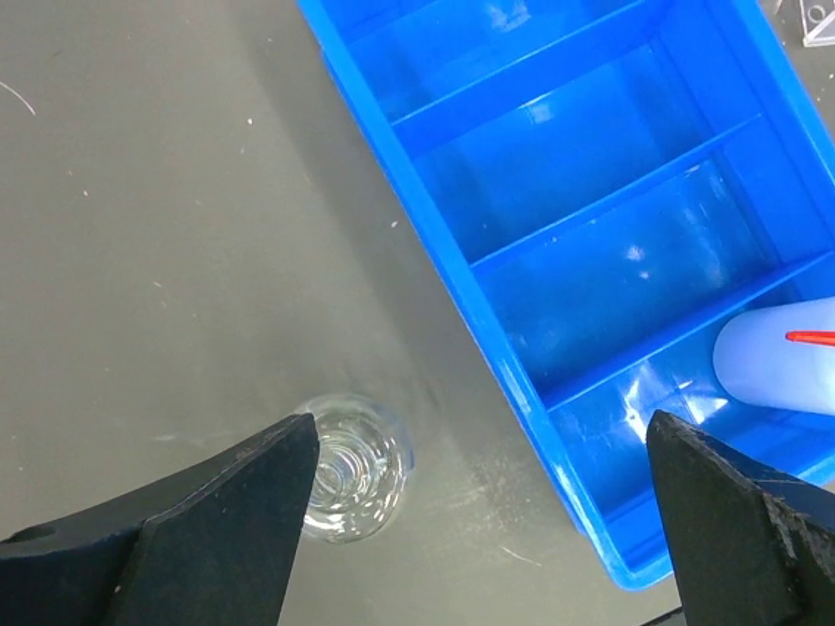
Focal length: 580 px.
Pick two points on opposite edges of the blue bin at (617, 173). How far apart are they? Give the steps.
Real size ≈ 19.8 cm
Edges: (456, 302), (813, 110)
Size in the image = √((813 - 456)² + (302 - 110)²) = 405 px
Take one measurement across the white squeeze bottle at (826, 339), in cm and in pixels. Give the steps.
Real size ≈ 5.3 cm
Edges: (826, 299), (826, 413)
Size in the image = 413 - 299 = 114 px
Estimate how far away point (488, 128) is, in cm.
34.9
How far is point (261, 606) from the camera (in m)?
0.113
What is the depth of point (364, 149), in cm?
34.9
